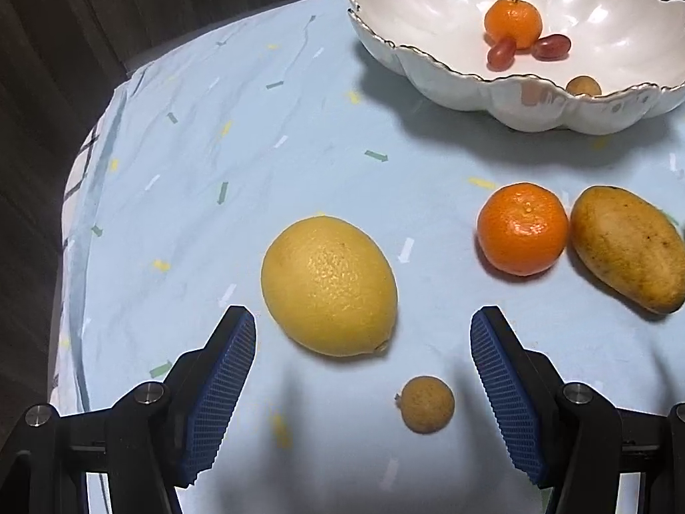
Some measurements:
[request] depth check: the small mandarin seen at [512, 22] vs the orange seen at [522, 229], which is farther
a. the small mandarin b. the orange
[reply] a
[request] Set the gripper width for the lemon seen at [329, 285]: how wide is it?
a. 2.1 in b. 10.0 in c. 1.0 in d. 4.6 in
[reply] a
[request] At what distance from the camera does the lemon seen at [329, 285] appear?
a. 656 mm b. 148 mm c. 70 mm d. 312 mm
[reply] b
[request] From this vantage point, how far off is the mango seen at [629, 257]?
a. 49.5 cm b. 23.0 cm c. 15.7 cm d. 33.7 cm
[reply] c
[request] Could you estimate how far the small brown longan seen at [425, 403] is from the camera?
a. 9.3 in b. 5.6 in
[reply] b
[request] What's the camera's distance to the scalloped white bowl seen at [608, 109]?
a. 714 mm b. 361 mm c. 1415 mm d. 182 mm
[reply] d
